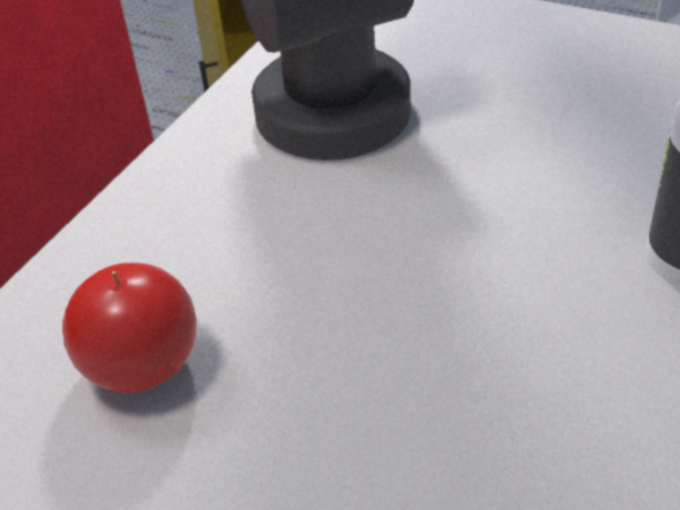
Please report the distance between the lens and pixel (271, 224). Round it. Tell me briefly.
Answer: In this image, the depth of pixel (271, 224) is roughly 73cm.
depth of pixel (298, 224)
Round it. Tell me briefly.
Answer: From the lens, pixel (298, 224) is about 72cm away.
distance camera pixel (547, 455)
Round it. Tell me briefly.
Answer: The camera depth at pixel (547, 455) is 56cm.
